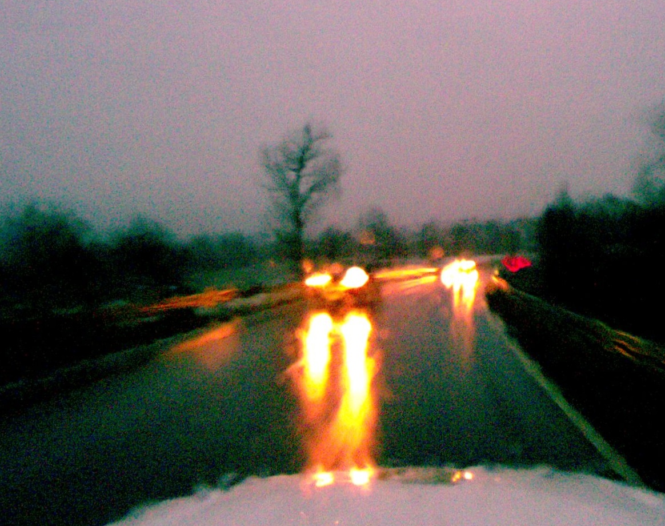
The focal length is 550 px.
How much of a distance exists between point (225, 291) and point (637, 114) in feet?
36.9

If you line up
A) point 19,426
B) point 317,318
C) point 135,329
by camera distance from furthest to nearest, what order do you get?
point 317,318, point 135,329, point 19,426

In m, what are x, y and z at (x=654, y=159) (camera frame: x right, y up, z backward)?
(7.52, 2.37, -11.90)

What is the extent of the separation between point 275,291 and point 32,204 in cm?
874

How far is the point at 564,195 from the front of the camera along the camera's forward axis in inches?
1401

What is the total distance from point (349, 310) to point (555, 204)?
75.4 ft

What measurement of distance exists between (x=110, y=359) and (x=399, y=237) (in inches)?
2165

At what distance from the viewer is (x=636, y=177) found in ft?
41.0

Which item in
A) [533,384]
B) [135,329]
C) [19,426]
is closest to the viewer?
[19,426]

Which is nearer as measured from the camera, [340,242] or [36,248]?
[36,248]

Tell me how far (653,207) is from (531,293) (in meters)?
3.64

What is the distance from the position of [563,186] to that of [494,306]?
73.5 ft

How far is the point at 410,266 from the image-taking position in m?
49.2

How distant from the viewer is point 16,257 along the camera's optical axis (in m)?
20.7

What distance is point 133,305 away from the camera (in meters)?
11.5

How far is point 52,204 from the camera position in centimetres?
2082

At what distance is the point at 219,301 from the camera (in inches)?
610

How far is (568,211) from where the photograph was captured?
36114mm

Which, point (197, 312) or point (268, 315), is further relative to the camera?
point (268, 315)

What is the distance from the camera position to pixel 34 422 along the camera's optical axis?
18.9 ft

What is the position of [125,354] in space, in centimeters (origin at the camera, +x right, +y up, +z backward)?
(-346, -155, -1023)

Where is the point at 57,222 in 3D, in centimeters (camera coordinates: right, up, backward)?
(-934, 140, -2098)

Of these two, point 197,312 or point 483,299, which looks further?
point 483,299
